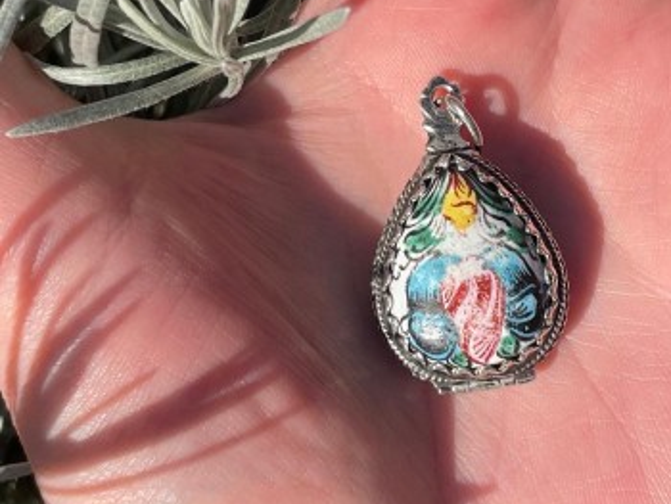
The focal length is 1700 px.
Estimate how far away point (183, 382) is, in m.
0.19
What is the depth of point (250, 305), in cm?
19.3
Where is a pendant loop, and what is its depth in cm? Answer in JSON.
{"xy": [447, 119], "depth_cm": 20.7}
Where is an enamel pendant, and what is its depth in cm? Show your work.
Pixel: (464, 265)
Edges: (438, 77), (484, 384)
Span in pixels = √((484 - 438)² + (384 - 77)²) = 310 px
Actual span ≈ 3.7 cm
Depth = focal length · actual span / span in pixels = 1700 · 3.7 / 310 = 20.3 cm
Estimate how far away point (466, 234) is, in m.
0.20
